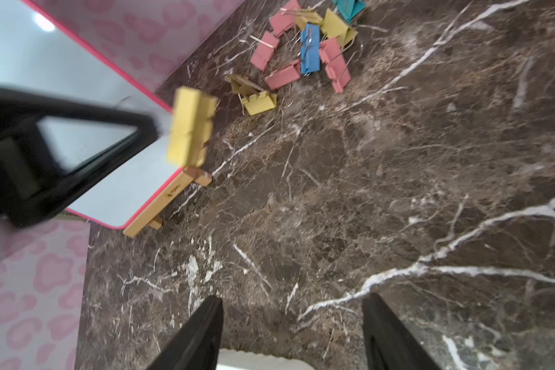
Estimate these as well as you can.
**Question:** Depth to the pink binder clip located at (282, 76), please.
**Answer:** Approx. 0.33 m.

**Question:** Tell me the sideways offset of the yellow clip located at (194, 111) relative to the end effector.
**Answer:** Left 0.07 m.

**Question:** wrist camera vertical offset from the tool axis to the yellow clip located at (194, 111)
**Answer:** Up 0.05 m.

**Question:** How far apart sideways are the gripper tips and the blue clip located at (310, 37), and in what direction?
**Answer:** Right 0.03 m.

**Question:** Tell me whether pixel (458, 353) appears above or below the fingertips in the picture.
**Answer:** Below.

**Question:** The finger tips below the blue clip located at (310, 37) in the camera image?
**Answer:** Yes.

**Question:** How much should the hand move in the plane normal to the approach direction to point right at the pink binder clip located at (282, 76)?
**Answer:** Left 0.01 m and up 0.05 m.

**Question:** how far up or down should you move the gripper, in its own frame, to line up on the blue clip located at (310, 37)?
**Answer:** Up 0.10 m.

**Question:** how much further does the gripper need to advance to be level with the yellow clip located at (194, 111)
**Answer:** Approx. 0.11 m.

